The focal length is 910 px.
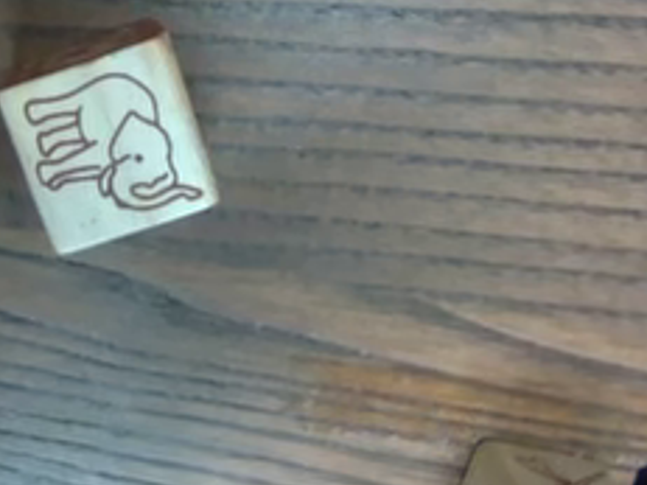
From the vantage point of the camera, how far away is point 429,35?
18.4 cm

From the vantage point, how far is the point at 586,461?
0.728ft

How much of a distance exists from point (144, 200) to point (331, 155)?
0.163 feet

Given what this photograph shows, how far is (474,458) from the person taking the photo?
0.218 metres

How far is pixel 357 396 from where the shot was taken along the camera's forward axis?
0.207 meters

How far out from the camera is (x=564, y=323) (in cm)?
21.2

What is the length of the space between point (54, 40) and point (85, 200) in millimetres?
39

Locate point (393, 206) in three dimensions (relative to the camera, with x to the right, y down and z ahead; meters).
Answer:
(0.013, -0.008, 0.194)

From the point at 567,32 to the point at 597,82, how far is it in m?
0.012

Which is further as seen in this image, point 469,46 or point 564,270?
point 564,270

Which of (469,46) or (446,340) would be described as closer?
(469,46)

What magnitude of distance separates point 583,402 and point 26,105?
14.2cm

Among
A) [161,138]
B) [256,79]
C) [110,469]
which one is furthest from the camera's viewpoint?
[110,469]

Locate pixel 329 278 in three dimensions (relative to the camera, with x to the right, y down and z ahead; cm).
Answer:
(0.0, 0.7, 19.6)

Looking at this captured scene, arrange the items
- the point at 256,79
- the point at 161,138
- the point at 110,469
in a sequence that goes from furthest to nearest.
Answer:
the point at 110,469 → the point at 256,79 → the point at 161,138

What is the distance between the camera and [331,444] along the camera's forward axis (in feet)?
0.687

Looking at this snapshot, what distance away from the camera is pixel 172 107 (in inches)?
5.77

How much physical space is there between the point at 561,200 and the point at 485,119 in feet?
0.081

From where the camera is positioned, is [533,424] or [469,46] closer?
[469,46]

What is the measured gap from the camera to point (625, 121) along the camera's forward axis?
0.655ft

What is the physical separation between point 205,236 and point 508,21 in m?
0.073

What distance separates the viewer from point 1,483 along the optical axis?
195mm

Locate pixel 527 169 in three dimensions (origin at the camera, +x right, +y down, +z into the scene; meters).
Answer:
(0.040, -0.015, 0.198)
